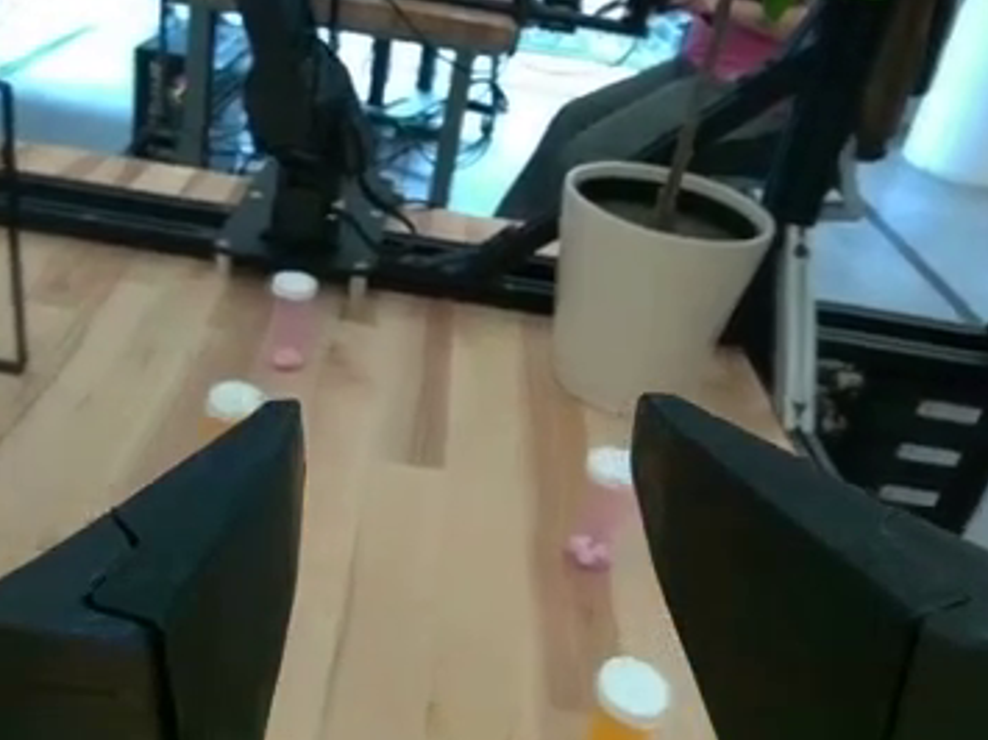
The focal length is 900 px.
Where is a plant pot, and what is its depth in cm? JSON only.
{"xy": [649, 285], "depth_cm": 55.4}
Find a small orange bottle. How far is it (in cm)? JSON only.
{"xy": [633, 688], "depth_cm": 32.9}
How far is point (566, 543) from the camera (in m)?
0.484
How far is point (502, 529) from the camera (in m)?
0.486
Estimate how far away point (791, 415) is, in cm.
62.4
